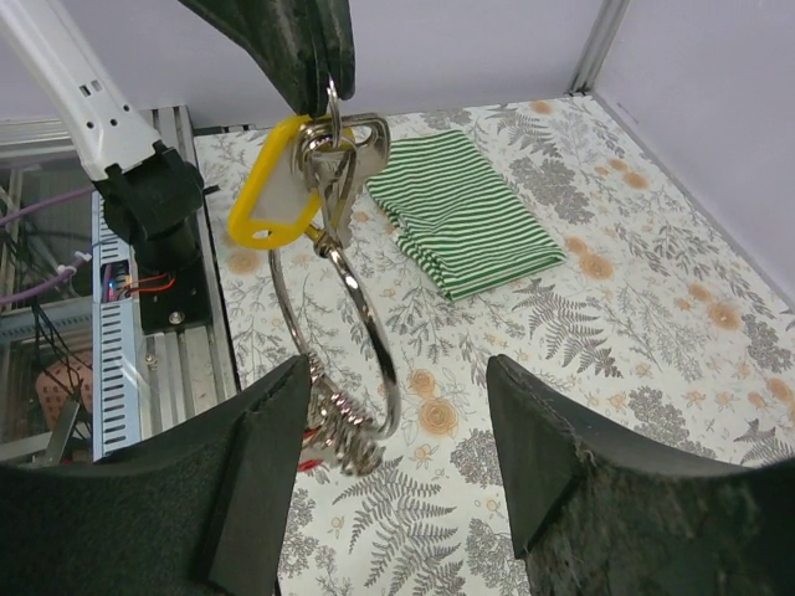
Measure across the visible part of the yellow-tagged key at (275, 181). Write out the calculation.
Physical size ≈ 1.8 cm
Endpoints: (252, 170), (319, 202)
Apparent size = sqrt((319 - 252)^2 + (202 - 170)^2) = 74 px
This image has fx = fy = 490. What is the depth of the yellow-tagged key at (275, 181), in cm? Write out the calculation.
Distance = focal length * physical size / apparent size = 490 * 1.8 / 74 = 11.9 cm
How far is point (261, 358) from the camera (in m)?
0.507
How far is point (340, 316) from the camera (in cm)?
55.0
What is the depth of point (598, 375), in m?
0.545
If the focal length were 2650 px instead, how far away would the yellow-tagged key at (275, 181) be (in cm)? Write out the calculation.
Distance = focal length * physical size / apparent size = 2650 * 1.8 / 74 = 64.5 cm
